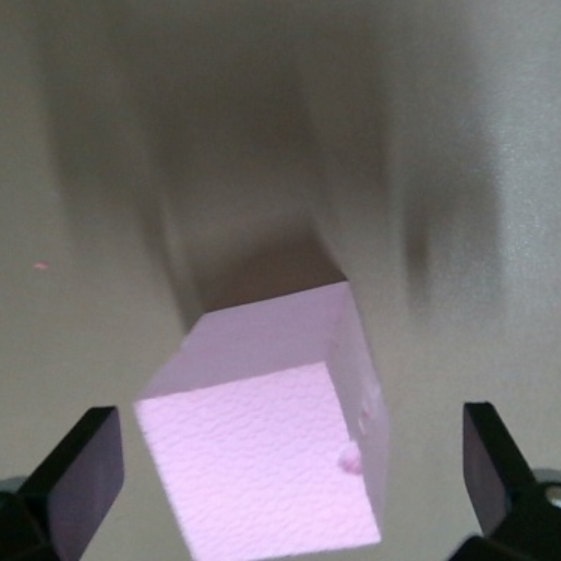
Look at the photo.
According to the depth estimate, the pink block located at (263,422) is six inches from the camera.
